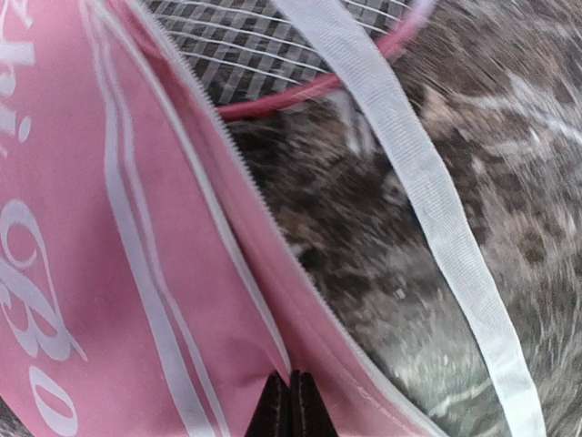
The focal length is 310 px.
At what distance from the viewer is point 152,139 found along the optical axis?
3.78 inches

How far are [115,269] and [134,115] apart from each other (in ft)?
0.18

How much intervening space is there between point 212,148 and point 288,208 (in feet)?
0.11

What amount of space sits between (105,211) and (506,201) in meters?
0.15

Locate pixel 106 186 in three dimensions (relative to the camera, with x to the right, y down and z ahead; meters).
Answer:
(-0.061, -0.012, 0.096)

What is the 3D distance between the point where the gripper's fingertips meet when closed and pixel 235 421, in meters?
0.03

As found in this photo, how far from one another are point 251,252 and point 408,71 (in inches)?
3.71

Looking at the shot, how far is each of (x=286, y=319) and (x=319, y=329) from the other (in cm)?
1.2

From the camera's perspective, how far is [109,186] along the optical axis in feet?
0.32

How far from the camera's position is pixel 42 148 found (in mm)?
98

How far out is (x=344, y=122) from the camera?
4.38 inches

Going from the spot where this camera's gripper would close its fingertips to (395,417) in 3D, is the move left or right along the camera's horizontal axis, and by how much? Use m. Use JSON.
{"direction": "right", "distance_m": 0.043}

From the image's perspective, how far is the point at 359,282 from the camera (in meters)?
0.11

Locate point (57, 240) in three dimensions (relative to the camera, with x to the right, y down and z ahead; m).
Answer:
(-0.087, 0.008, 0.099)

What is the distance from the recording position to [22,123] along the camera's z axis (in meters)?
0.10

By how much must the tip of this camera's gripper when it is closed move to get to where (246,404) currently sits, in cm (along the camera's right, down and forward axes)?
(-1.6, 1.2, 0.6)

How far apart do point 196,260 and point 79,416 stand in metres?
0.09

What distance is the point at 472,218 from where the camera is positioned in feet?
0.35

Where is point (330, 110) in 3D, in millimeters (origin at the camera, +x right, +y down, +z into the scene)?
(18, -41, 111)

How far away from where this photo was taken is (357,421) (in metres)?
0.10

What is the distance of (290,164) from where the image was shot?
112mm

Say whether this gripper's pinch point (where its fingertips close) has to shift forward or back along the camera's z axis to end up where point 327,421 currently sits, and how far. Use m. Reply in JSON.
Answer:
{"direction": "back", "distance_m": 0.029}
